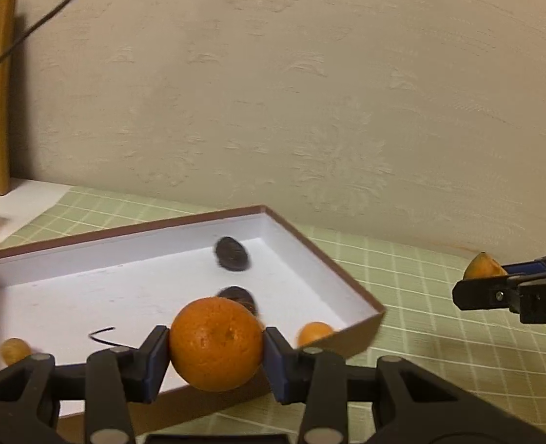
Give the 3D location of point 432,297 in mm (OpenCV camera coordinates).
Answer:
(191, 84, 395)

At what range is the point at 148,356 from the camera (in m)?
0.106

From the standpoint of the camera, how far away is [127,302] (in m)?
0.320

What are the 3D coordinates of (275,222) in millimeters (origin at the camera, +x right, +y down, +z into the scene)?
(3, 1, 427)

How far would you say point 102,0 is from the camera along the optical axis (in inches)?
16.74

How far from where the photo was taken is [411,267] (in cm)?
44.7

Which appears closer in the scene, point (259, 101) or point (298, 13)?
point (298, 13)

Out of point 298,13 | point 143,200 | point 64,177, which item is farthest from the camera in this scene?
point 64,177

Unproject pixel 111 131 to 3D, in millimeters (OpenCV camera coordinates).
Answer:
(-246, -146, 516)

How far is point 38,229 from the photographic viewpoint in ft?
1.361

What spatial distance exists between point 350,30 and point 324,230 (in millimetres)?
270

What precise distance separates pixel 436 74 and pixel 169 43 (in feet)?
1.179

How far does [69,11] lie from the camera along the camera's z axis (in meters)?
0.435

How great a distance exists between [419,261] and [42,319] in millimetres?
451

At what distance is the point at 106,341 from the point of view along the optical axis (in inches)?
10.72

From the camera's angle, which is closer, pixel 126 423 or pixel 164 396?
pixel 126 423

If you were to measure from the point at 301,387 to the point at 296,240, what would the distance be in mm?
299

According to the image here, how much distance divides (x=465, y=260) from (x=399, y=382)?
18.56 inches

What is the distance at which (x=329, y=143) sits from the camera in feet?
1.574

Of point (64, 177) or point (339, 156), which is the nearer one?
point (339, 156)

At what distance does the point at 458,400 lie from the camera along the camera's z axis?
0.070m

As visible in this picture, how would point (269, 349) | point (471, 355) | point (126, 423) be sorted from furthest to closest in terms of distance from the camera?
point (471, 355) → point (269, 349) → point (126, 423)

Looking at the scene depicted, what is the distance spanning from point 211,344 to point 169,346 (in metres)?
0.019
